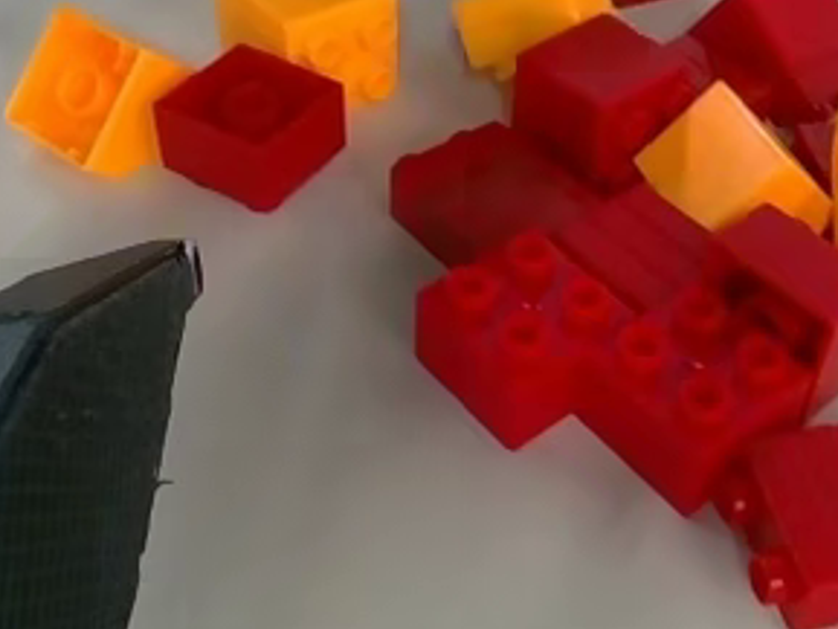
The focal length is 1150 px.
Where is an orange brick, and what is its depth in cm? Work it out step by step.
Position in the image: (88, 88)
Endpoints: (68, 161), (129, 39)
Size in pixels = sqrt((129 - 68)**2 + (161 - 39)**2) = 136 px
Real size ~ 3.2 cm
Depth = focal length * real size / size in pixels = 1150 * 3.2 / 136 = 27.1 cm
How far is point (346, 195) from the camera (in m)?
0.27
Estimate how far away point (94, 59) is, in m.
0.27
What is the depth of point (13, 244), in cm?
25.0
